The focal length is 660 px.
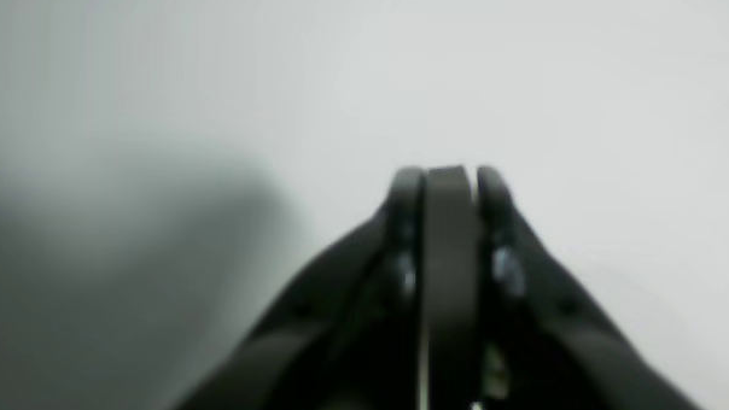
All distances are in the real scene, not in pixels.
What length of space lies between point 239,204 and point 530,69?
0.308 ft

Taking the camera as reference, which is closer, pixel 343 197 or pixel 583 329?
pixel 583 329

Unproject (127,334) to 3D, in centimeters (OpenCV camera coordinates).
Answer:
(-7.4, 4.1, 21.6)

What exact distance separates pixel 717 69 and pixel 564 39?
0.04 metres

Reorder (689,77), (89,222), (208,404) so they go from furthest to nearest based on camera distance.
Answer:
(89,222)
(689,77)
(208,404)

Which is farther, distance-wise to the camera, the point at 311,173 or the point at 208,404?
the point at 311,173

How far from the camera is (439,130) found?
0.593ft

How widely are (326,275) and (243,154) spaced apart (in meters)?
0.12

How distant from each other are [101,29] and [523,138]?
139 mm

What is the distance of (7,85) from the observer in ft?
0.77

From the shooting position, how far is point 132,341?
0.707ft

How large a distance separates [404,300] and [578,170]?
0.09m

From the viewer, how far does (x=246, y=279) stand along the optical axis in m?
0.20

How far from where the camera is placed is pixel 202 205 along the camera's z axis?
0.679 ft

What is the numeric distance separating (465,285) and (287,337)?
0.03 metres

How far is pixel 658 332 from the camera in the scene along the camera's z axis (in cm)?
16.1

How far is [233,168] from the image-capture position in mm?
203

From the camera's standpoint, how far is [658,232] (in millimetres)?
161

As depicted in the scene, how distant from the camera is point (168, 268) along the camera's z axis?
0.692 ft

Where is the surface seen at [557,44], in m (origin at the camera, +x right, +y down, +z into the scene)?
(0.051, -0.042, 0.169)

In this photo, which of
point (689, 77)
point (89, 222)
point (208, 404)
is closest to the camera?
point (208, 404)

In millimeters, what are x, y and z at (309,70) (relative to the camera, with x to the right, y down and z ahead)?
(-15, -39, 195)

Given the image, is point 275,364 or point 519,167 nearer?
point 275,364
